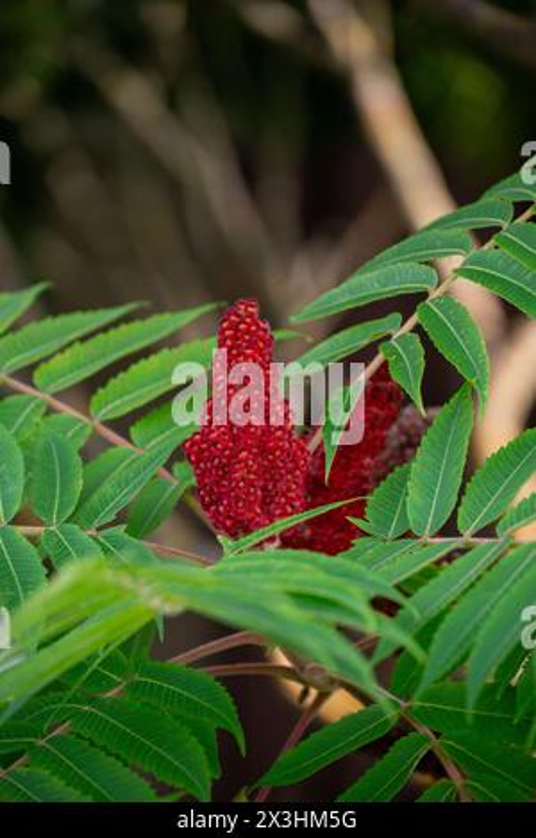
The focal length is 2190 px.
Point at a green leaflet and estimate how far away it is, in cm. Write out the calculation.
Location: (309, 569)
Edges: (218, 561), (402, 597)
Size in pixels = √((402 − 218)² + (597 − 561)²) = 187 px
Actual size ≈ 8.8 cm
Depth = focal length × actual size ÷ size in pixels = 2190 × 8.8 ÷ 187 = 103.1 cm
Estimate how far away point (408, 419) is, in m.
1.354
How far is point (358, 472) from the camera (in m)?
1.318
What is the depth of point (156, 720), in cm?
115.4
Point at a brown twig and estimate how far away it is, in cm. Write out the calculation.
Location: (295, 737)
Edges: (258, 801), (322, 694)
Size in pixels = √((322 − 258)² + (801 − 694)²) = 125 px
Actual size ≈ 7.4 cm
Depth = focal length × actual size ÷ size in pixels = 2190 × 7.4 ÷ 125 = 129.6 cm
